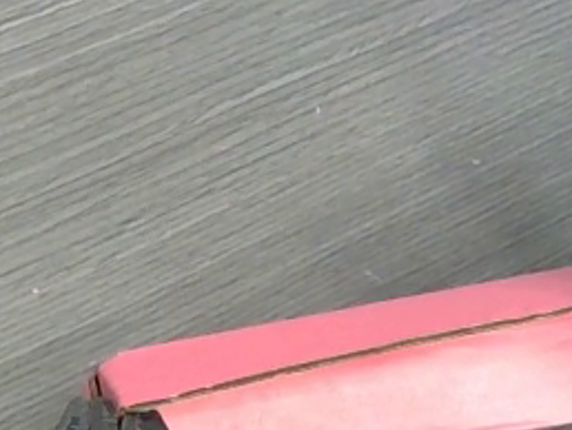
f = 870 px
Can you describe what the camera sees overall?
A grey surface with fine diagonal streaks fills most of the view, with a few tiny pale specks on it. A pink-red object that looks like a cardboard box runs along the lower right, with a dark seam along its length. Something dark shows at the bottom edge near its left end.
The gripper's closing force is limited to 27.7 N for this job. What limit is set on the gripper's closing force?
The closing force is limited to 27.7 N.
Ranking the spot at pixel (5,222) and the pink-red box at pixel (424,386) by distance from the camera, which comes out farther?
spot at pixel (5,222)
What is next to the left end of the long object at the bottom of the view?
A dark grey or black part, possibly a gripper finger, is next to its left end.
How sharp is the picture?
Somewhat soft and blurry
